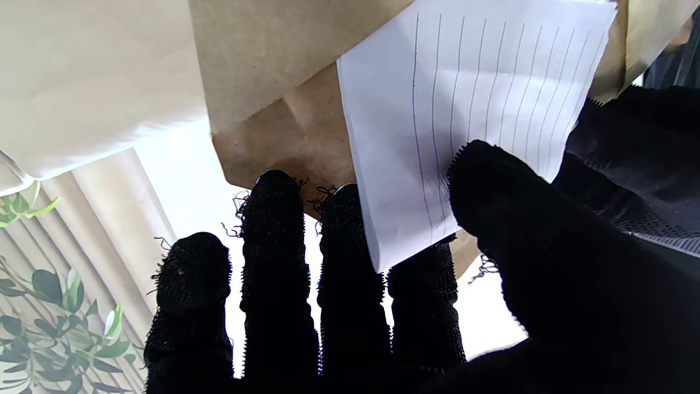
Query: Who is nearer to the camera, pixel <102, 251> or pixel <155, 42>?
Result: pixel <155, 42>
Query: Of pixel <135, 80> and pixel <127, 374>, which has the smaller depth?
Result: pixel <135, 80>
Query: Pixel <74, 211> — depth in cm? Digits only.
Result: 40.0
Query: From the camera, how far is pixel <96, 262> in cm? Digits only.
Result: 42.4
